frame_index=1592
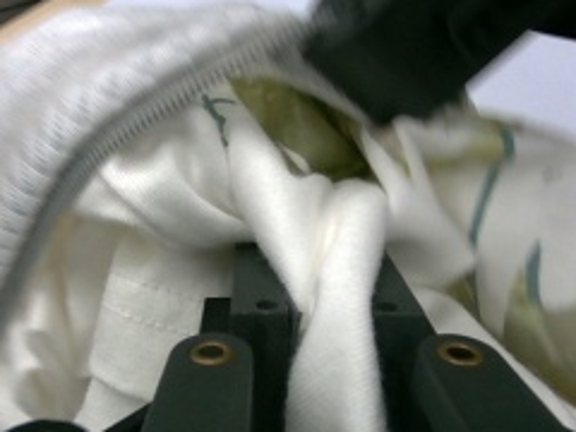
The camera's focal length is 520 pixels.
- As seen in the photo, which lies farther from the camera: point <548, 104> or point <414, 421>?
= point <548, 104>
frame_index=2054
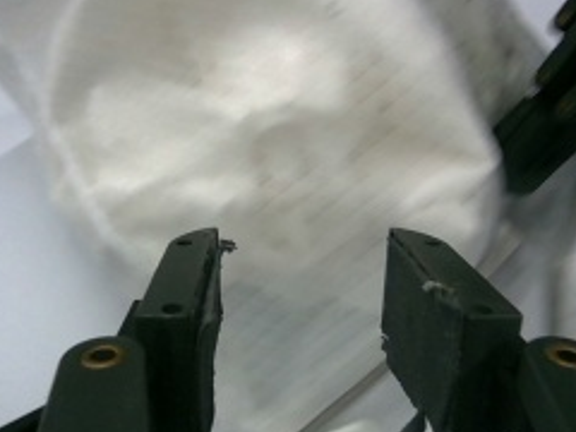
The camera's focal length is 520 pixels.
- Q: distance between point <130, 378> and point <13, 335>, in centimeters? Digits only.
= 19
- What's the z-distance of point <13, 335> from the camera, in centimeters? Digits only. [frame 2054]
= 22
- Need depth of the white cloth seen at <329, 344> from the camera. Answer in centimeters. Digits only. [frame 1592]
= 7
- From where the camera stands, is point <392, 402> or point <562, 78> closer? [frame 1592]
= point <392, 402>
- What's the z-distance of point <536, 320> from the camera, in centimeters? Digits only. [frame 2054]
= 22
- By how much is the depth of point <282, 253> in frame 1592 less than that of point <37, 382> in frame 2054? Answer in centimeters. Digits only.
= 13
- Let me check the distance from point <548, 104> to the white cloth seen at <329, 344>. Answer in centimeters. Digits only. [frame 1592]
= 31
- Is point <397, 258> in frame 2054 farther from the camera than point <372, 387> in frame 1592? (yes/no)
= Yes
